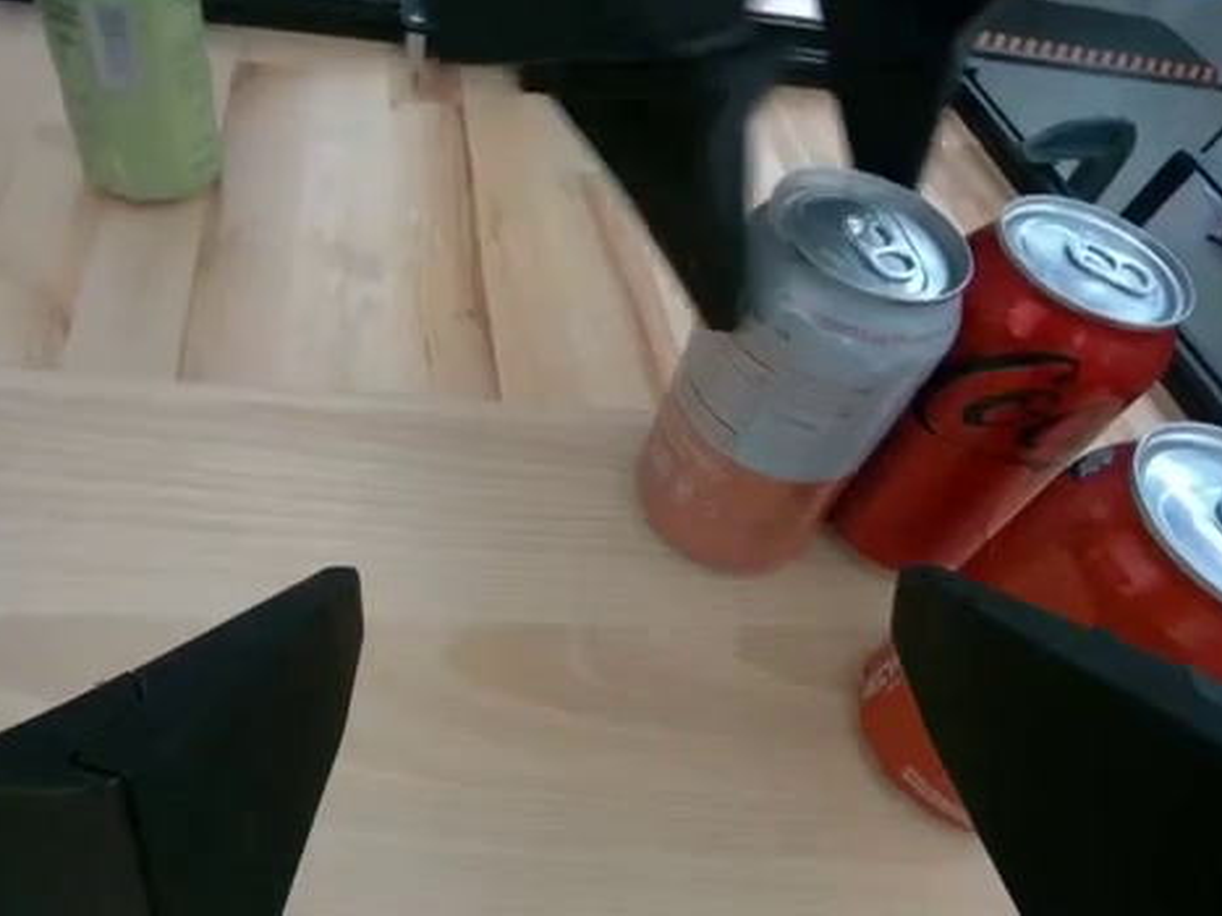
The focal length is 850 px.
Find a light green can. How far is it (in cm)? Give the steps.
Position in the image: (121, 17)
Endpoints: (65, 93), (207, 70)
Apparent size = √((207 − 65)² + (93 − 70)²) = 144 px
True size ≈ 6.3 cm
Distance = focal length × true size / apparent size = 850 × 6.3 / 144 = 37.2 cm
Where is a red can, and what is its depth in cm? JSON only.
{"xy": [1184, 545], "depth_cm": 17.1}
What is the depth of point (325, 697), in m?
0.093
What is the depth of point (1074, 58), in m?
3.033
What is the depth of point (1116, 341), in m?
0.219
